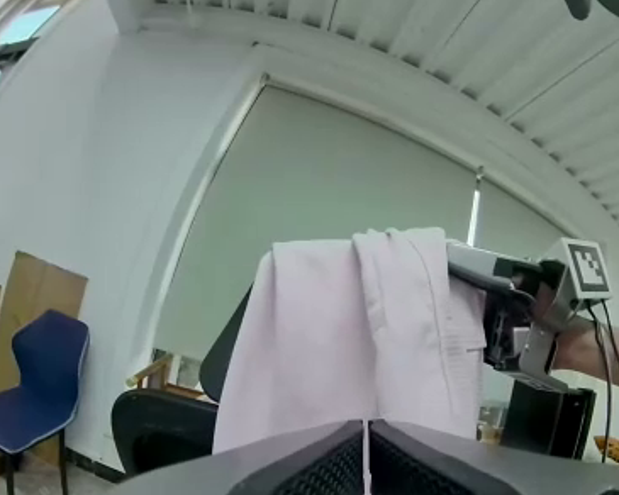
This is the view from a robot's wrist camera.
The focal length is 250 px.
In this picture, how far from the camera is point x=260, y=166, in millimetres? 1585 millimetres.
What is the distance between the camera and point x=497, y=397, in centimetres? 133.7 centimetres.
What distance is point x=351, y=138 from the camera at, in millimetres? 1709 millimetres.
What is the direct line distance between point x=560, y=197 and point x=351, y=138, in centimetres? 188.0 centimetres.
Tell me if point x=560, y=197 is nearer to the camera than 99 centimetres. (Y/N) N.
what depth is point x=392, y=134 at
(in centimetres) 175.7 centimetres.
